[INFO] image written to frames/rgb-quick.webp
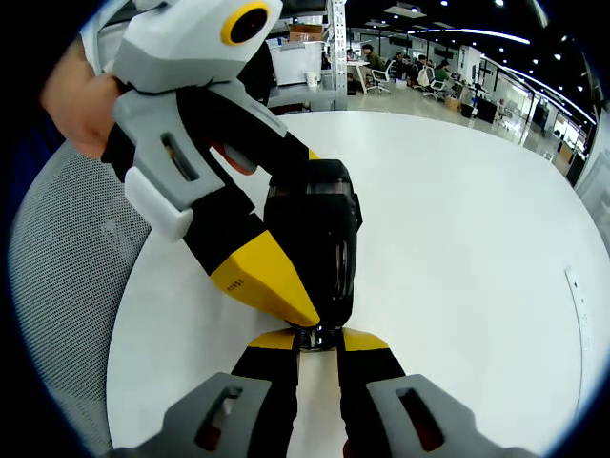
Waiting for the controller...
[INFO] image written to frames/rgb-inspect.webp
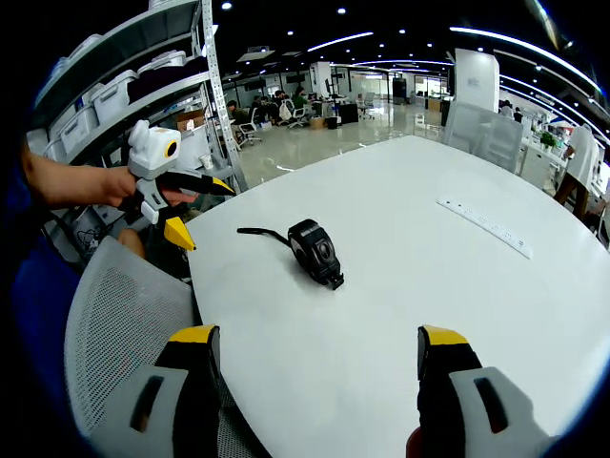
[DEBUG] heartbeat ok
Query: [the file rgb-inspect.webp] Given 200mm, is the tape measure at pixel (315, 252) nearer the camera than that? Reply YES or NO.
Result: NO
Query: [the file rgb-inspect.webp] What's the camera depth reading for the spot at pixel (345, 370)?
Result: That's 209mm.
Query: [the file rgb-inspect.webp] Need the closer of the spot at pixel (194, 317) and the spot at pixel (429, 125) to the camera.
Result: Looks like the spot at pixel (194, 317).
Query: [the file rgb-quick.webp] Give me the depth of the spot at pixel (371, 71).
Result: Close to 3111mm.
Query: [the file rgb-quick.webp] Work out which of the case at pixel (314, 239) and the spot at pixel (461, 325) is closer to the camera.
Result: The case at pixel (314, 239) is nearer the lens.
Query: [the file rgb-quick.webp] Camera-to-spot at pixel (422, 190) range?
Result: It's 205mm away.
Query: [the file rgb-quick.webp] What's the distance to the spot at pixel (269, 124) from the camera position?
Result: Somewhere near 117mm.
